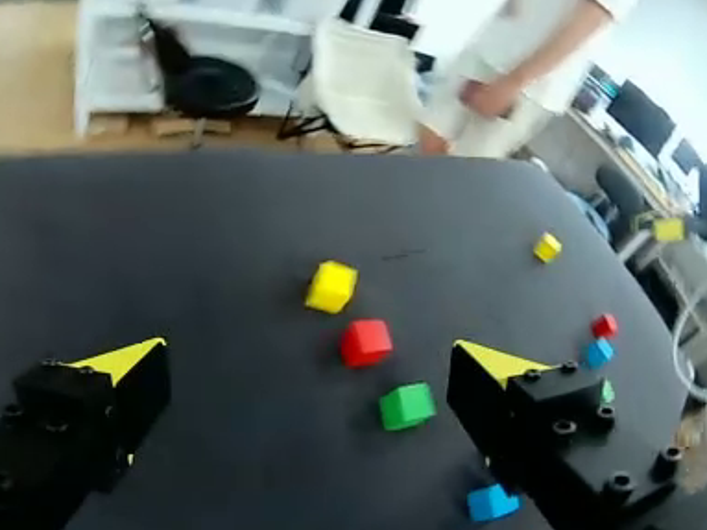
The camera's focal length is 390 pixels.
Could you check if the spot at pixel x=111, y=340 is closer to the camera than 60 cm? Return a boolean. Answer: True
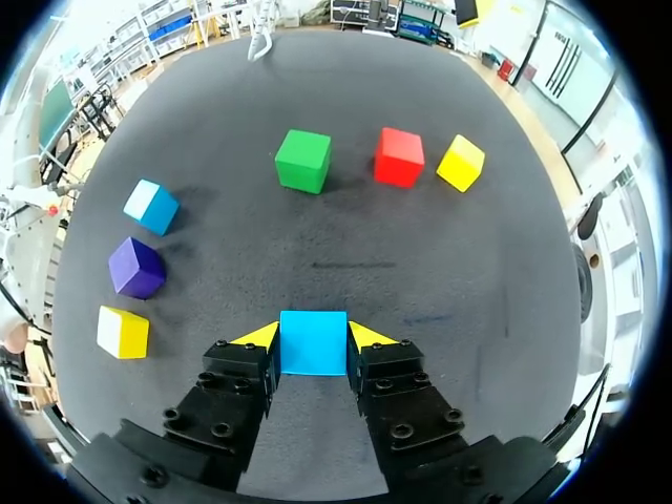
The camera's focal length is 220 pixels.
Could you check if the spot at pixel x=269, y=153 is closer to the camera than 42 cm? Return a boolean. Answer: True
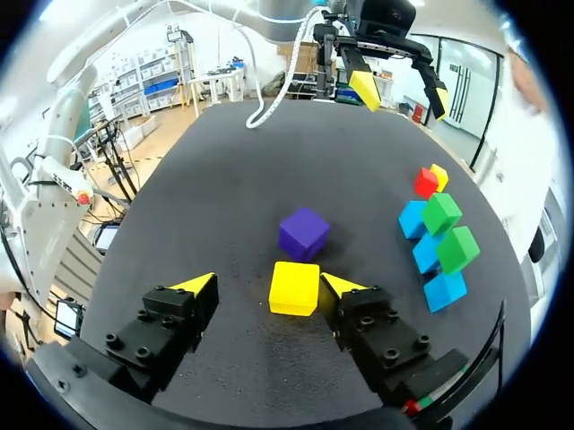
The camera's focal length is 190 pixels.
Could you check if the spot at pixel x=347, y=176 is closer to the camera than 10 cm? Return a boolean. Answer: False
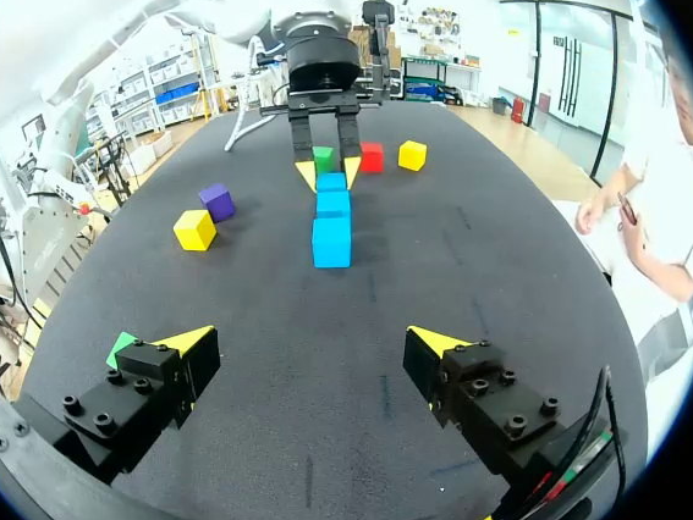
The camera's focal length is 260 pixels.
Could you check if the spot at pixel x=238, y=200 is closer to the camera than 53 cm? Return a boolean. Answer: True
